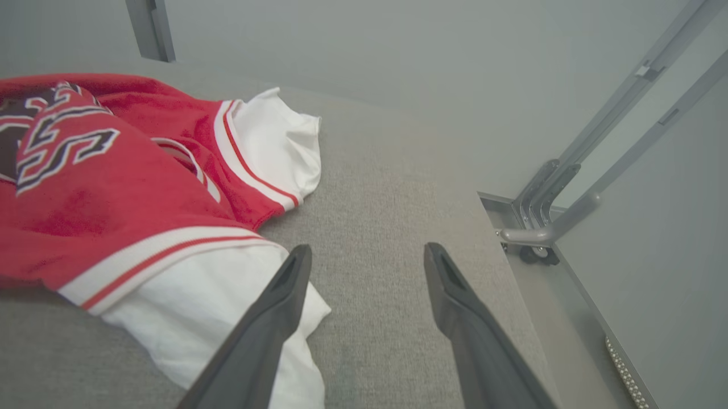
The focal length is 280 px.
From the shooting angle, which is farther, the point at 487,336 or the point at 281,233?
the point at 281,233

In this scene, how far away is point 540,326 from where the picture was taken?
0.644m

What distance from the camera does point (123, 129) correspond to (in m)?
0.155

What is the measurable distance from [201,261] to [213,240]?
0.012m

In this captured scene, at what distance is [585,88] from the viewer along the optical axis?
603 mm

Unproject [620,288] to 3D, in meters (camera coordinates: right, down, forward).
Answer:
(0.513, 0.123, 0.548)

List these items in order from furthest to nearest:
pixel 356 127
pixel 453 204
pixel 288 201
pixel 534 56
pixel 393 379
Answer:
pixel 534 56 > pixel 356 127 > pixel 453 204 > pixel 288 201 > pixel 393 379

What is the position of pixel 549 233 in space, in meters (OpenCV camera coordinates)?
(0.481, 0.016, 0.724)

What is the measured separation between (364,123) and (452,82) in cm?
36.4

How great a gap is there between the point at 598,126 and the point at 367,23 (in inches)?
23.26

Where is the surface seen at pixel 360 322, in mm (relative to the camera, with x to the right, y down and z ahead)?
(-3, 61, 181)

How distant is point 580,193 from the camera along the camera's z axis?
795mm

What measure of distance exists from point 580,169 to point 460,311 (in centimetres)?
89.0

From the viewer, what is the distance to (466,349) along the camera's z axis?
2.75 inches

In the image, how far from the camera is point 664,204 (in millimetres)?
489

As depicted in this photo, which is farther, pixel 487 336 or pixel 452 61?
pixel 452 61

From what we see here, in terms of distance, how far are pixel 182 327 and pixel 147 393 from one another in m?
0.040

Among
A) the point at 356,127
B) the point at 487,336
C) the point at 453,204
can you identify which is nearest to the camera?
the point at 487,336

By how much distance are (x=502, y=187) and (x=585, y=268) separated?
0.972ft

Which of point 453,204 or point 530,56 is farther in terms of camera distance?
point 530,56

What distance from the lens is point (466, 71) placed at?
59.3 centimetres

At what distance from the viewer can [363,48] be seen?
1.867 feet

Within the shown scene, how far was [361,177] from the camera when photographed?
0.913 feet
